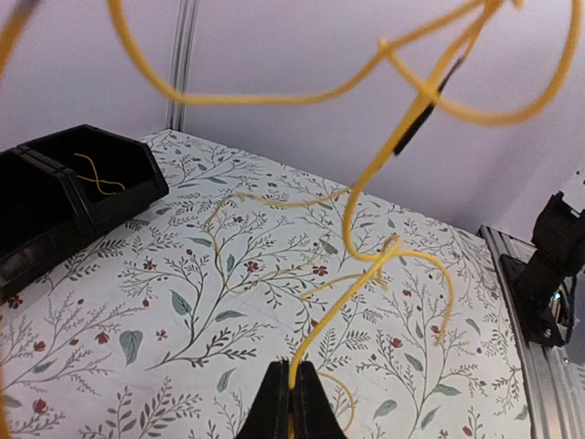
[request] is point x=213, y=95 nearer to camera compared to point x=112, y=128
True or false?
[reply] false
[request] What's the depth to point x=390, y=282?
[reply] 34.5 cm
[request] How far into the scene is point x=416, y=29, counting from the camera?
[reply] 45.4 cm
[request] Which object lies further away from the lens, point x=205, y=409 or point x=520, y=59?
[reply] point x=520, y=59
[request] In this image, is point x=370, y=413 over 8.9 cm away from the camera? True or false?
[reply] true
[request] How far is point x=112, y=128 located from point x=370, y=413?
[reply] 62.8 cm
